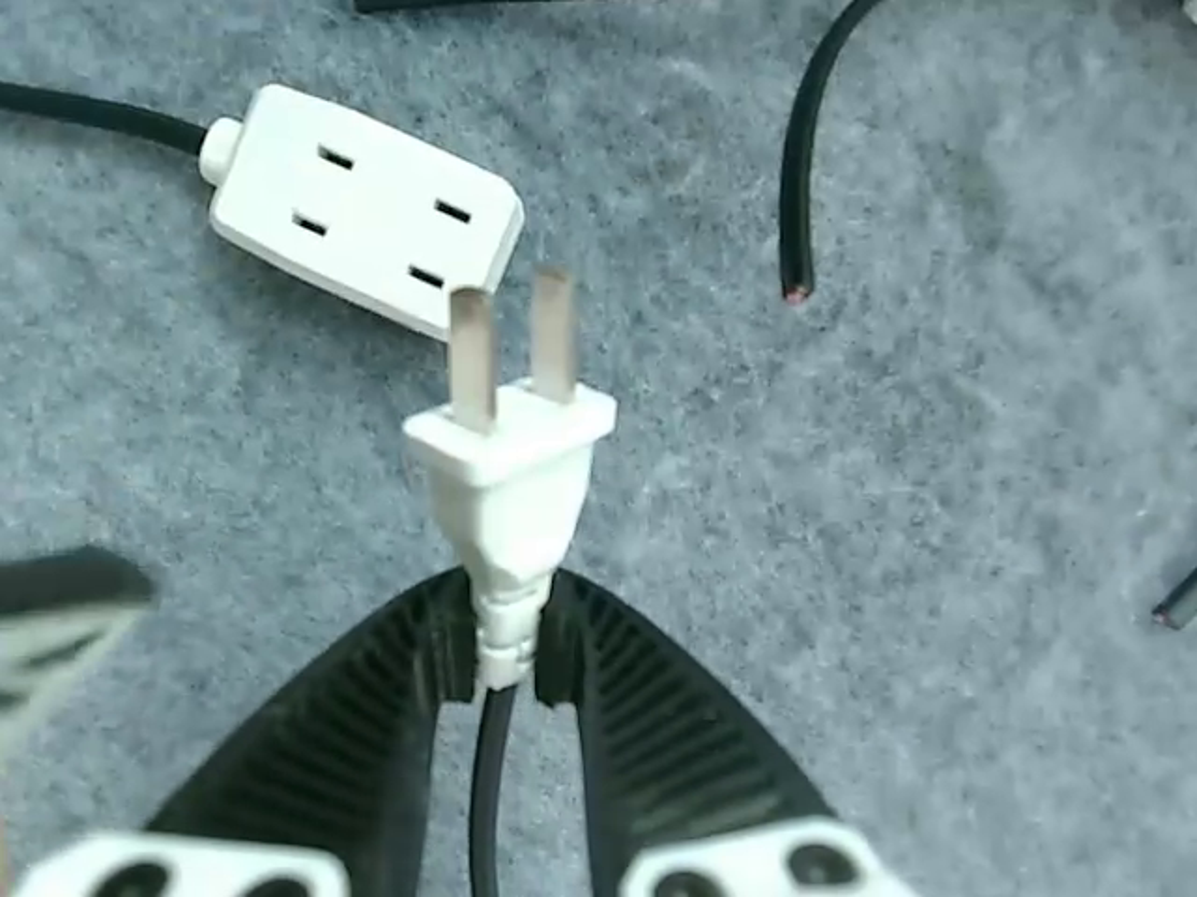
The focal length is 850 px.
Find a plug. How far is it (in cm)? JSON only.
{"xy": [350, 204], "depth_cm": 15.0}
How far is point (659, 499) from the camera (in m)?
0.183
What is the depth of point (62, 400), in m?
0.175
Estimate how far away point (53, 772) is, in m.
0.183
